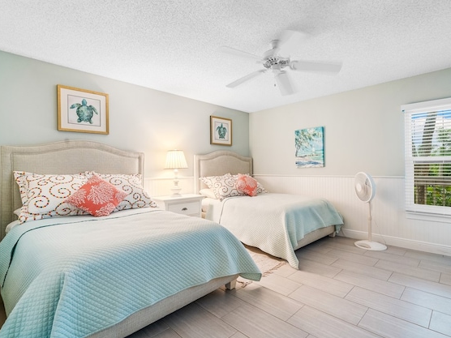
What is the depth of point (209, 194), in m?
3.912
